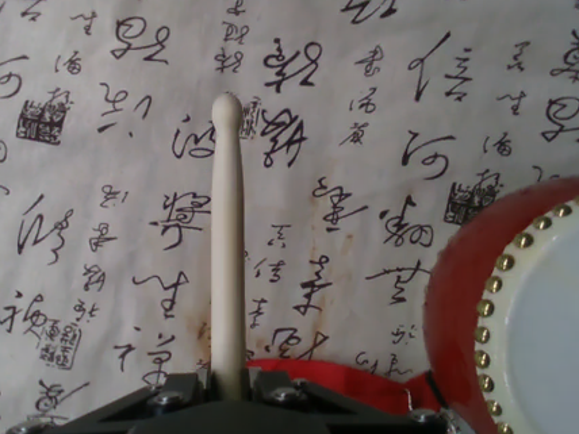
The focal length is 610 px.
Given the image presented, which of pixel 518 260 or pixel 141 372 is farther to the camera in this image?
pixel 141 372

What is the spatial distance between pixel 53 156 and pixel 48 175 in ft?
0.05

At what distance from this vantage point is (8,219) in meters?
0.42

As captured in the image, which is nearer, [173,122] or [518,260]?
[518,260]

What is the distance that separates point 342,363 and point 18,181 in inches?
10.34

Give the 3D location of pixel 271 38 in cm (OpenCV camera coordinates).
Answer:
(-1.3, -12.6, 43.1)

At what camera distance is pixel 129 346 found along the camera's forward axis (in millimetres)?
424

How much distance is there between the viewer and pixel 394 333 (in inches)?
17.19

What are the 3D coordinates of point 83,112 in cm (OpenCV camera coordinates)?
(-14.5, -7.3, 42.0)

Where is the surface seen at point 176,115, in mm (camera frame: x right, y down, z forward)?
(-80, -72, 426)

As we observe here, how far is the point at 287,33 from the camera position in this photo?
43.1 centimetres

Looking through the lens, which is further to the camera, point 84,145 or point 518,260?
point 84,145

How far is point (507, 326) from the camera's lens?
1.064 ft

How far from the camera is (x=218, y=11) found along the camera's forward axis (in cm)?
42.8

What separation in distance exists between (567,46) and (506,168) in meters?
0.09

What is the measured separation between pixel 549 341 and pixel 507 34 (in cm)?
22.0

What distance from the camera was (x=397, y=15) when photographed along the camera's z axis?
43.3 centimetres

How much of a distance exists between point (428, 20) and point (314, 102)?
0.313 feet

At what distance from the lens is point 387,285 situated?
43.7 cm

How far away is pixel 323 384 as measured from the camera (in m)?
0.42

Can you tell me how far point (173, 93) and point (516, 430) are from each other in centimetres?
29.6
